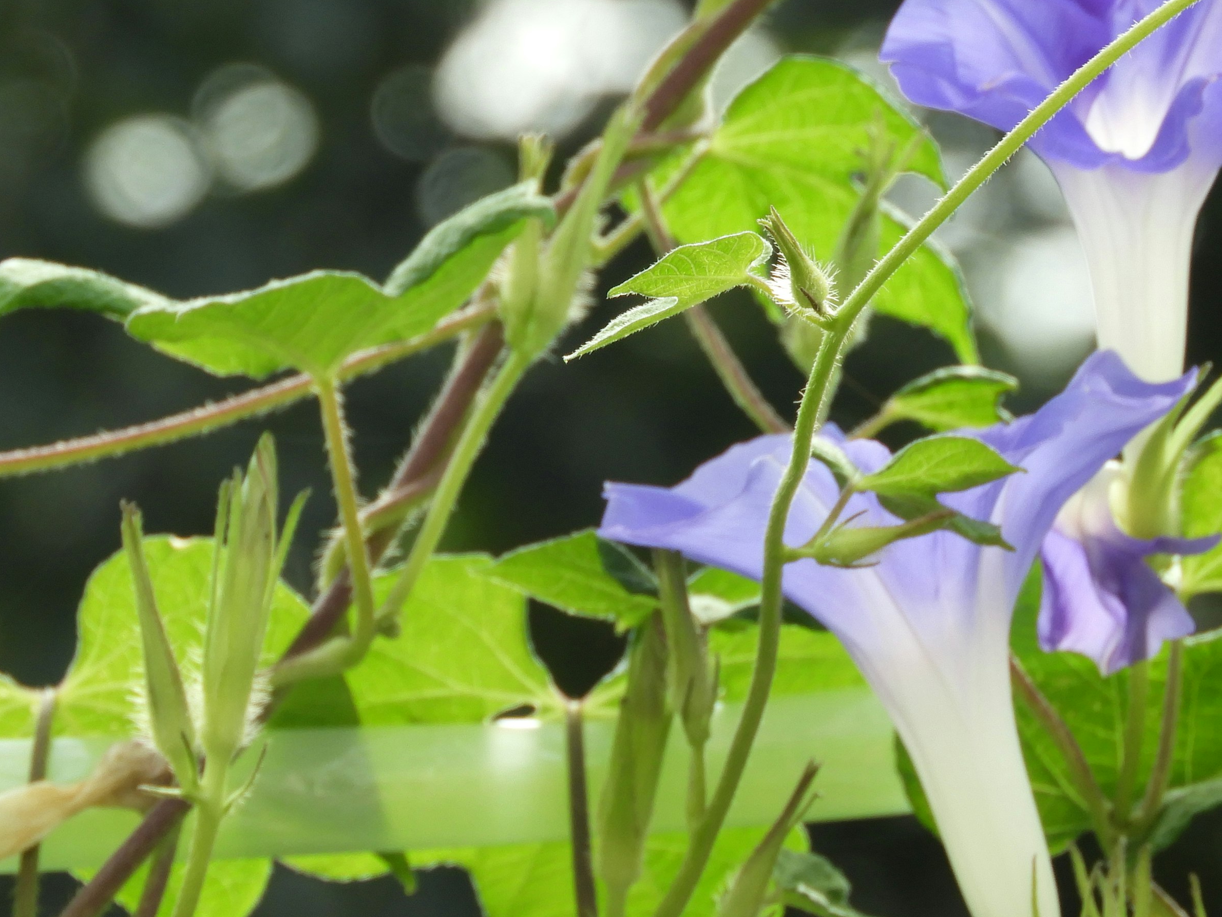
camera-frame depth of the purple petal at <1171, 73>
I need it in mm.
Depth: 302 millimetres.
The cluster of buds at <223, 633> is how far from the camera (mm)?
Looks like 258 millimetres.
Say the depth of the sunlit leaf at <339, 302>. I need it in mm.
It's roughly 284 millimetres from the lens.
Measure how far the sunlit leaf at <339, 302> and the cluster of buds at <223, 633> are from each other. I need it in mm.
Around 39 millimetres.
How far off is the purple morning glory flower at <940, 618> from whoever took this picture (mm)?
The camera is 283 millimetres from the purple morning glory flower at <940, 618>.
